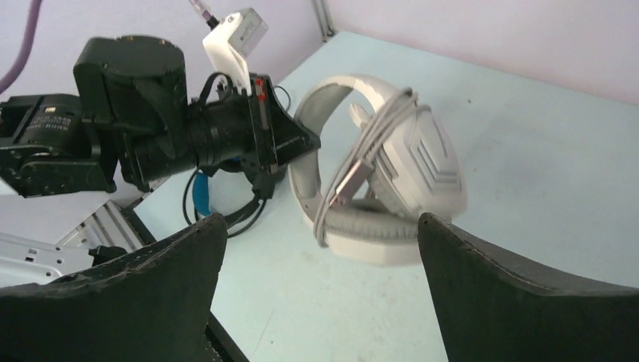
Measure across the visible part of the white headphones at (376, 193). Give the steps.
True span: about 15.5 cm
Edges: (368, 261), (389, 84)
Apparent span = sqrt((389 - 368)^2 + (261 - 84)^2) = 178 px
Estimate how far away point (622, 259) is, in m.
0.413
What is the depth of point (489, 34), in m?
0.629
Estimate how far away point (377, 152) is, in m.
0.258
